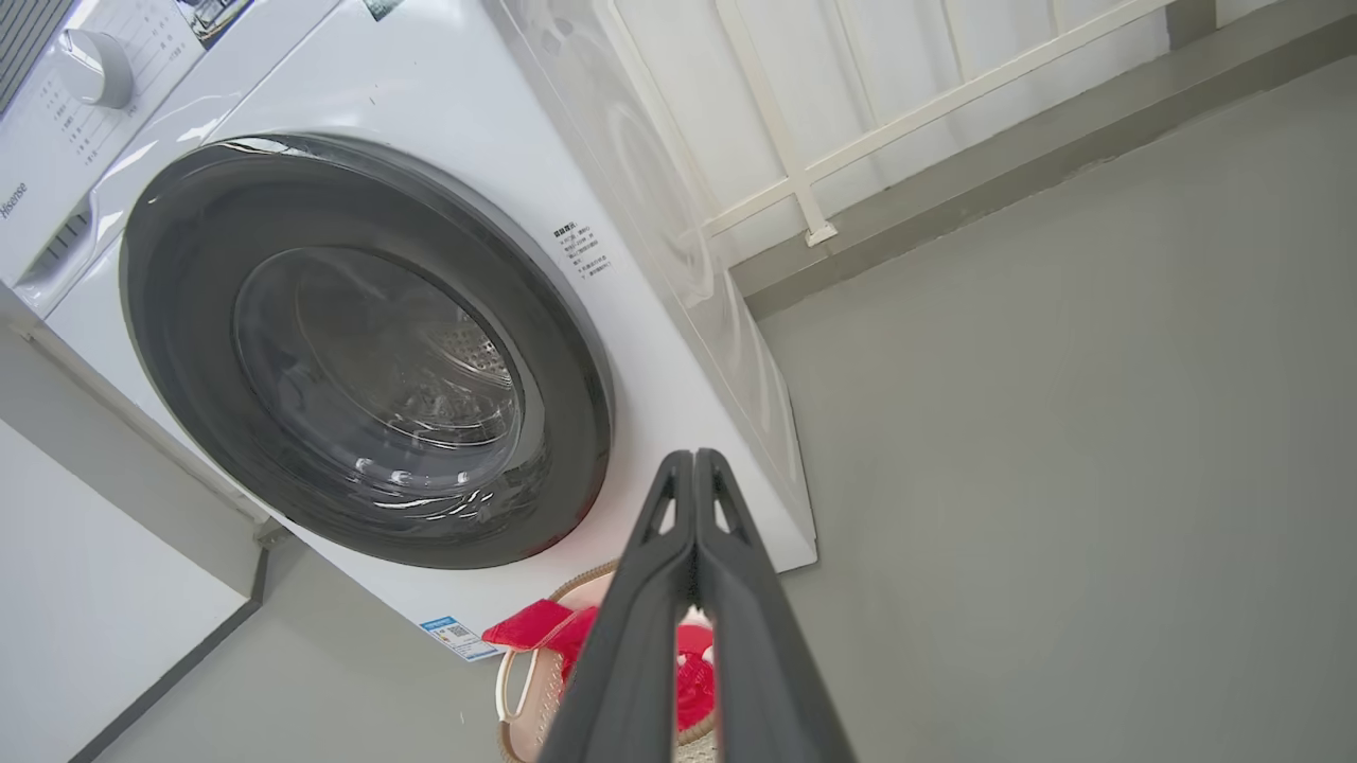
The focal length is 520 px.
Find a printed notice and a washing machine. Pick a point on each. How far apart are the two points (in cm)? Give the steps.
Printed notice: pixel (577, 240), depth ≈ 43.6 cm
Washing machine: pixel (355, 245), depth ≈ 43.6 cm
Offset in the image plane ≈ 18.8 cm
Depth offset = 43.6 - 43.6 = 0.0 cm
Total distance = √(offset in the image plane² + depth offset²) = √(18.8² + 0.0²) = 18.8 cm
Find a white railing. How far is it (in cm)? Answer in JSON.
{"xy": [1072, 38], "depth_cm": 105.4}
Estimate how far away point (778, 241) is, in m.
1.419
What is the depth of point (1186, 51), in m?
1.072
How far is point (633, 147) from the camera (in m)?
0.610
